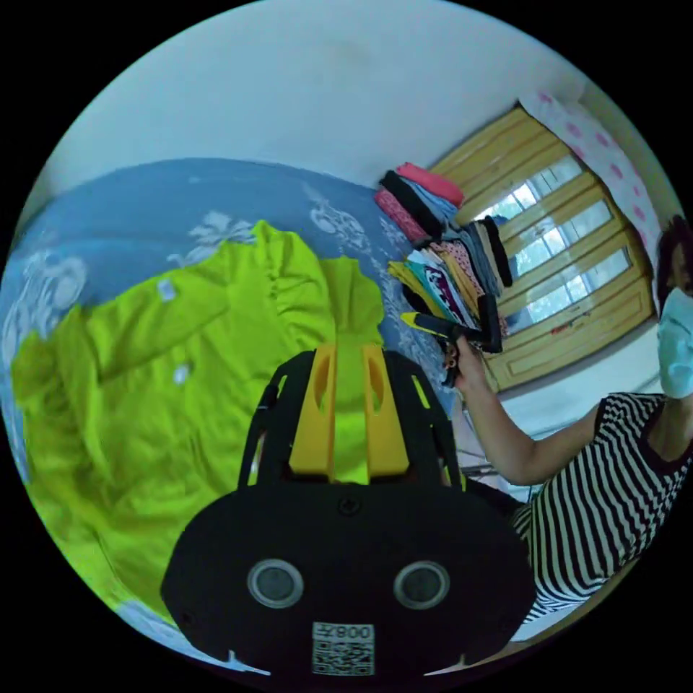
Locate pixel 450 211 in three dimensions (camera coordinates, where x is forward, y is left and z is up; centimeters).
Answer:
(72.0, -46.3, 63.8)

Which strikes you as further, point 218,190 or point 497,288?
point 497,288

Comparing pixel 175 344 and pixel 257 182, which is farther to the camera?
pixel 257 182

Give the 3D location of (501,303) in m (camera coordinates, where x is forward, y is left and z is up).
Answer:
(1.172, -1.087, 0.348)

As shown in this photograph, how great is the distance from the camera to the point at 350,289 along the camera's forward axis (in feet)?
1.265

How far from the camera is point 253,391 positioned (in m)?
0.226

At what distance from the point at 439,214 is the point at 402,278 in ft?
1.675

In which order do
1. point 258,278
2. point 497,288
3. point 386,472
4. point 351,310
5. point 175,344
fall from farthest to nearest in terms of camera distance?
point 497,288 > point 351,310 > point 258,278 > point 175,344 > point 386,472

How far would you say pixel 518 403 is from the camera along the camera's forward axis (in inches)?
50.73

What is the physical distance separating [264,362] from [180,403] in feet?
0.379

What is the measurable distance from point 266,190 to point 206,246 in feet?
0.898

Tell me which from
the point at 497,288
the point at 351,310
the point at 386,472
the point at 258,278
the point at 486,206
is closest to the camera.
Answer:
the point at 386,472

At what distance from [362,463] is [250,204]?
1.734 ft

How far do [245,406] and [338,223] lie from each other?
1.735ft

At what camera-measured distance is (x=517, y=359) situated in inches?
48.14

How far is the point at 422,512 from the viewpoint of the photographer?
0.143 ft

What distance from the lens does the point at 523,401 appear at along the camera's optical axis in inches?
49.29

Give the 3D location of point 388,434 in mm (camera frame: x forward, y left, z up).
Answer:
(72, -15, -31)

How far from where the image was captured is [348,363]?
12.84 inches

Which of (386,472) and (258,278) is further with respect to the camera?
(258,278)

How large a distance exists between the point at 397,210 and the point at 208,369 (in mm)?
981

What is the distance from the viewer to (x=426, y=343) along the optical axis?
20.79 inches

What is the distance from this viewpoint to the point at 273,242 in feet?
0.970
